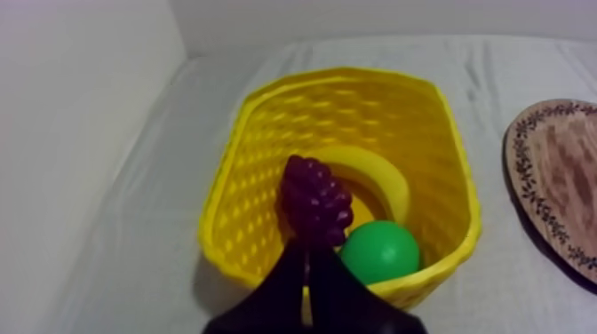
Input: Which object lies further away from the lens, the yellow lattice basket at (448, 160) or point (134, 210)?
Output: point (134, 210)
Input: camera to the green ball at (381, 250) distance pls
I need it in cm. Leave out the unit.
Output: 23.5
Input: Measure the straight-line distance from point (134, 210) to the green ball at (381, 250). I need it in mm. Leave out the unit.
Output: 324
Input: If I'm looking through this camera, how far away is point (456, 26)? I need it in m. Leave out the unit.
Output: 0.550
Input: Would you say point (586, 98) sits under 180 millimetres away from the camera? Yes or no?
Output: No.
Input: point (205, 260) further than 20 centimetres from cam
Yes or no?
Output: Yes.
